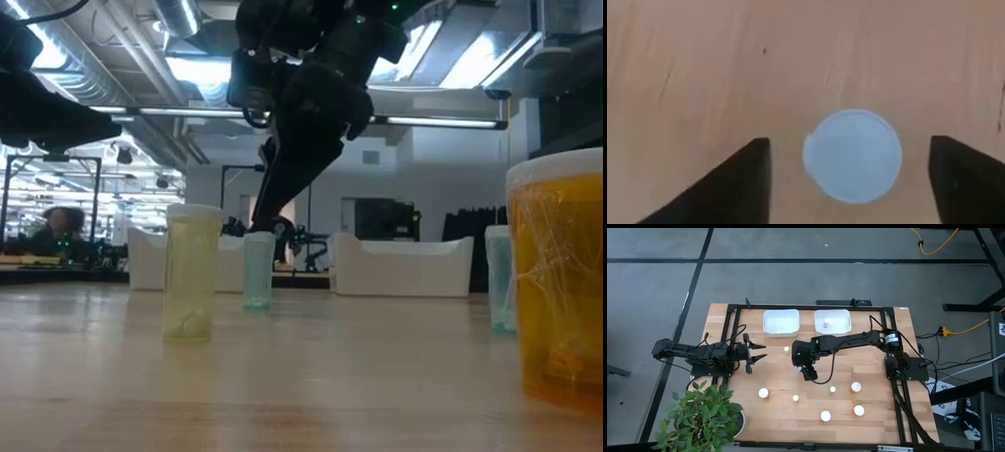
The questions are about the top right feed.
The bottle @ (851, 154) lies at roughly twelve centimetres from the camera.
